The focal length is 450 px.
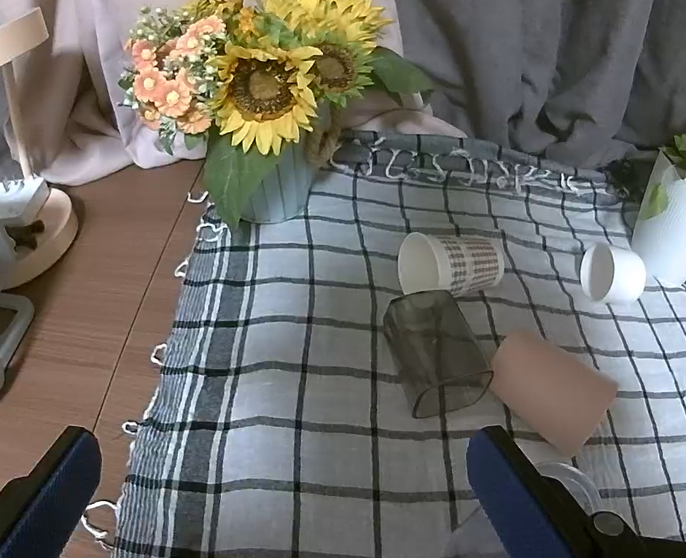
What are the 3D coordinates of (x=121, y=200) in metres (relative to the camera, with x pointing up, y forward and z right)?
(0.110, 0.543, -0.294)

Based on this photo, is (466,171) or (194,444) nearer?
(194,444)

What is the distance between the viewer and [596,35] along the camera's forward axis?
43.9 centimetres

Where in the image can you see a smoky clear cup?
(439, 355)

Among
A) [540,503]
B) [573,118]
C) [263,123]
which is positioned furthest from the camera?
[573,118]

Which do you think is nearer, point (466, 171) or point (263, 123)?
point (263, 123)

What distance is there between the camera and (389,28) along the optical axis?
0.48 meters

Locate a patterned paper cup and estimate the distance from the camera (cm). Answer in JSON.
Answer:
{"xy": [450, 260], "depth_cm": 40.2}

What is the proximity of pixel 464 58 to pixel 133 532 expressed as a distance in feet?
2.04

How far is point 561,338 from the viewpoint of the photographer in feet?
1.39

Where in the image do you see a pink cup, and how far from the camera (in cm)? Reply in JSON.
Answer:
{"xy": [555, 392], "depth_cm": 31.2}

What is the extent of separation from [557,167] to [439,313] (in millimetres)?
391

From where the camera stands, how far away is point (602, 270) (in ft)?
1.46

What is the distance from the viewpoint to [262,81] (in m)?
0.33

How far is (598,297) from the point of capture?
451 mm

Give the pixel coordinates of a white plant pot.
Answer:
(683, 231)

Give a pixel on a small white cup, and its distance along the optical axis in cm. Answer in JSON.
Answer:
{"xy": [614, 271], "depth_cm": 42.3}

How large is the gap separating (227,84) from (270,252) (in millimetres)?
204

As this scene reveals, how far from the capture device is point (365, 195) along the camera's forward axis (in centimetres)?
56.7

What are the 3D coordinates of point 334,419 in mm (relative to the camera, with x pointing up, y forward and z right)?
(-112, 345, -5)

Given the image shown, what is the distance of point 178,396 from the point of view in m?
0.34

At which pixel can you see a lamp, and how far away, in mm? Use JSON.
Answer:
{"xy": [12, 100], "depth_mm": 428}

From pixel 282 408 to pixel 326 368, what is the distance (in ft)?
0.17
